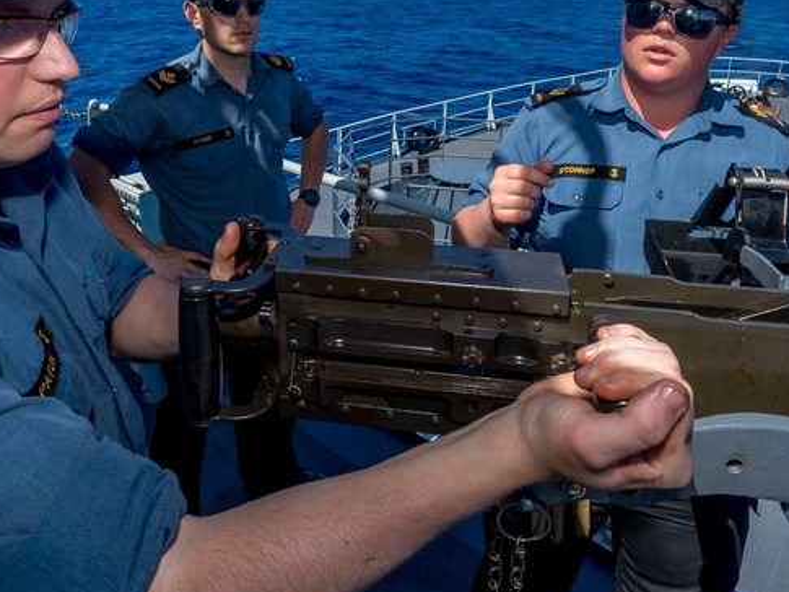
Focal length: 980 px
width of the gun handle grip at <199, 350> ... 1.1 inches
the gun handle grip at <199, 350> len ... 4.1 inches
